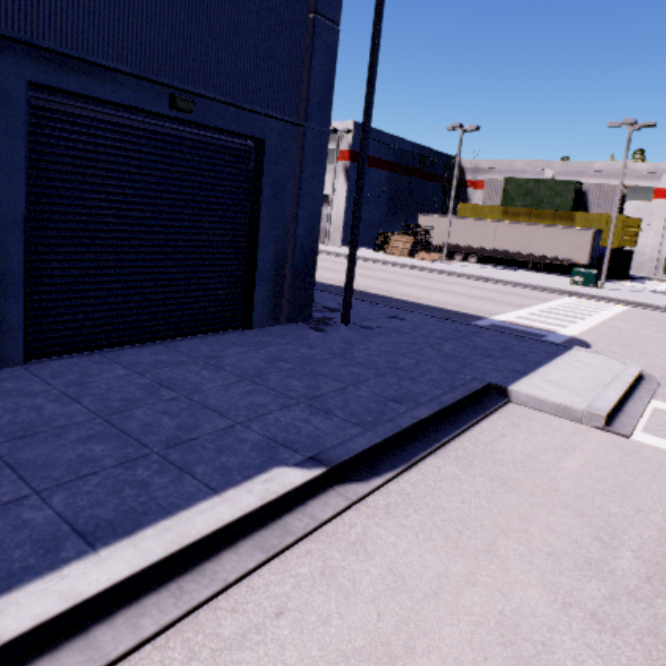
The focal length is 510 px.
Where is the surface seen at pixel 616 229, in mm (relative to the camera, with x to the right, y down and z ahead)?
(23574, -8738, 41366)

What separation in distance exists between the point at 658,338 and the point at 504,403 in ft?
39.0

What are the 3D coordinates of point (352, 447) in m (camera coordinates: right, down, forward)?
(0.25, 1.41, 6.51)

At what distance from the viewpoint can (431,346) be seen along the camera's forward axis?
39.9 feet

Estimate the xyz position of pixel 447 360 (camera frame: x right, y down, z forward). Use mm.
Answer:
(2490, 555, 11072)

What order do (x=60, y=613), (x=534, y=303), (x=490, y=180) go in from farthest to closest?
(x=490, y=180) → (x=534, y=303) → (x=60, y=613)

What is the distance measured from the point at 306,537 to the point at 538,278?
106 feet

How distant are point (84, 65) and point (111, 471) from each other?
21.2 ft

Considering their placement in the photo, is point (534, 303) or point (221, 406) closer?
point (221, 406)

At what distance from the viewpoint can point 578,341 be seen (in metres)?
15.8

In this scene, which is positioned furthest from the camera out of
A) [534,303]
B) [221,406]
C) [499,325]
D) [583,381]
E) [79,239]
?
[534,303]

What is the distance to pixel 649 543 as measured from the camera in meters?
5.67

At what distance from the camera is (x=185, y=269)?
10.7 metres

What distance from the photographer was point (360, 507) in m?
5.77

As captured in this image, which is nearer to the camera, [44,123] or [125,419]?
[125,419]

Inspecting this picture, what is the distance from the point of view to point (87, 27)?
7717 mm

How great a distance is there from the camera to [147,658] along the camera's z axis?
3709 mm

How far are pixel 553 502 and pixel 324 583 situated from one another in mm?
3229

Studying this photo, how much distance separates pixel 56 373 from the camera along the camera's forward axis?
798 centimetres

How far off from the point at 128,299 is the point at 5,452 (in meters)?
4.70

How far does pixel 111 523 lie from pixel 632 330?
63.7 feet

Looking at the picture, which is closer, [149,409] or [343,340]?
[149,409]

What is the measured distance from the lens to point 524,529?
5689 mm
